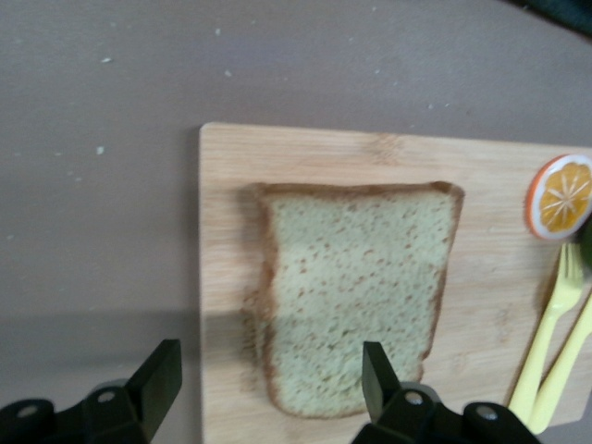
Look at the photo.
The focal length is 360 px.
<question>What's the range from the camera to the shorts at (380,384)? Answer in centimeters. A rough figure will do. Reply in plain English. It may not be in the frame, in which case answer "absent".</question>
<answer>absent</answer>
<question>Point to the bare speckled bread slice, then give the depth in centimeters. It may not be in the frame, in which case answer "absent".</question>
<answer>(356,291), 20 cm</answer>
